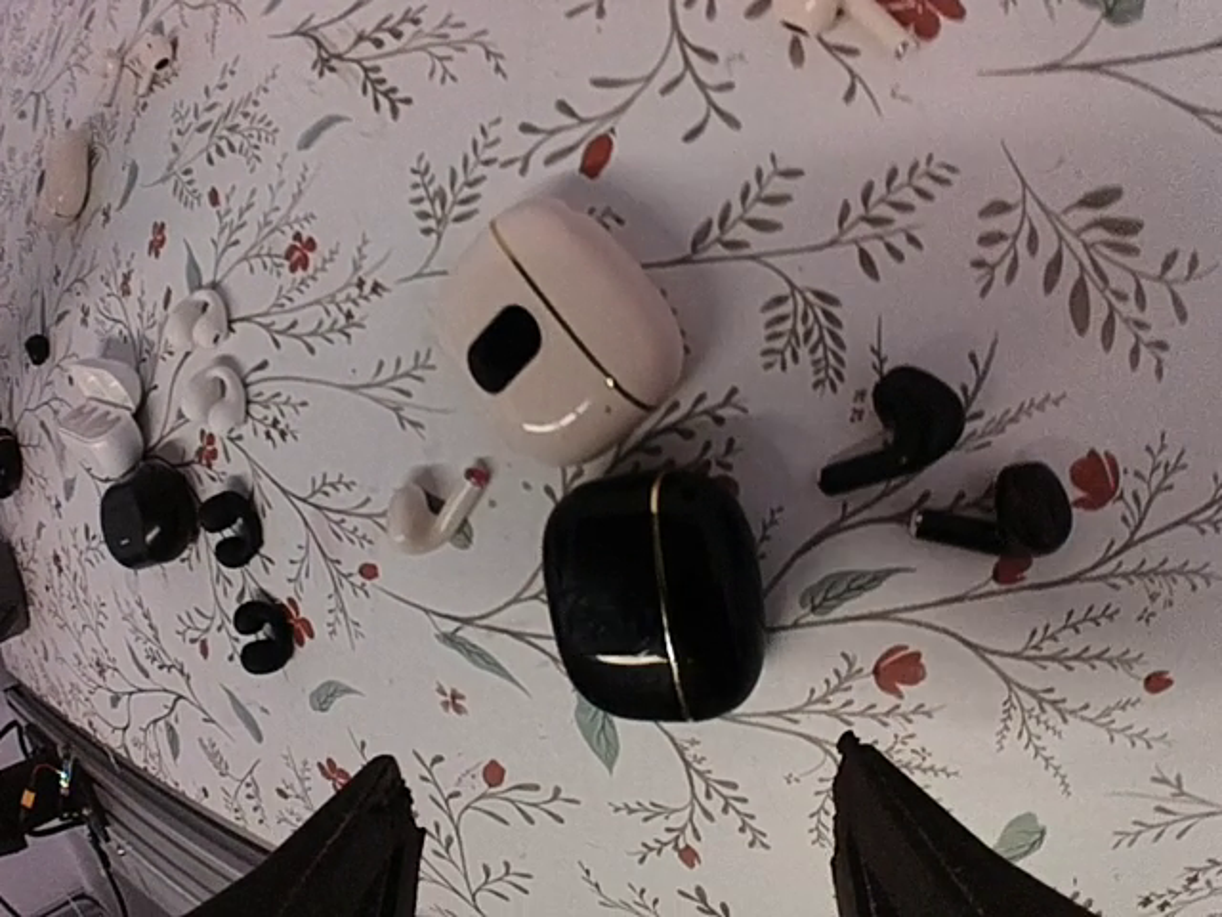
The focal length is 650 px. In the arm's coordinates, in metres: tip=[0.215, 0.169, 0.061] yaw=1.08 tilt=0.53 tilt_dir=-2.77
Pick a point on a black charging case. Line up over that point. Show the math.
Black charging case: at (652, 568)
Spot straight below the gripper: (684, 705)
Gap right in the image ≈ -0.005 m
Gap up in the image ≈ 0.029 m
Image right, in the arm's axes = (cos(yaw), sin(yaw)) = (cos(1.08), sin(1.08)) = (0.471, 0.882)
Image up, in the arm's axes = (-sin(yaw), cos(yaw)) = (-0.882, 0.471)
Move = gap right * image right + gap up * image up = -0.005 * (0.471, 0.882) + 0.029 * (-0.882, 0.471) = (-0.028, 0.009) m
New position = tip + move = (0.215, 0.169) + (-0.028, 0.009) = (0.187, 0.178) m
Length of the move = sqrt((-0.028)^2 + 0.009^2) = 0.029 m
Lined up already (within 0.02 m)? 0.029 >= 0.02, so no
